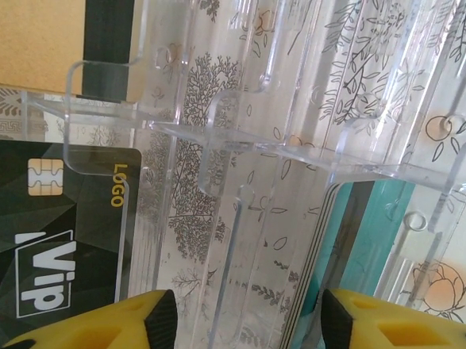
[request] How much reach is still needed along the approach axis to get level with the black VIP card located at (57,230), in centimeters?
[reply] 1.0 cm
[request] Gripper-to-point located at (34,40) alignment offset, please. Use centimeters.
[reply] left: 5.4 cm; up: 7.2 cm
[request] Compute the distance along the gripper's forward axis from the finger tips to the point located at (34,40). Use centimeters.
[reply] 1.6 cm
[request] Relative to my fingertips, how far to the side is the black VIP card located at (57,230), in centimeters?
[reply] left: 5.9 cm
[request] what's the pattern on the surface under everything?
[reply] dark line drawings of plants on white
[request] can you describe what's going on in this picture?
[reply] it's a close-up of a clear plastic holder with slots and dividers, sitting over a pale surface with a botanical print. a few flat items are in or under it, including a dark card on the left, a tan and black piece at the top left and something teal on the right. two yellow and black gripper fingers poke in from the bottom.
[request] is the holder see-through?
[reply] yes, it's clear plastic
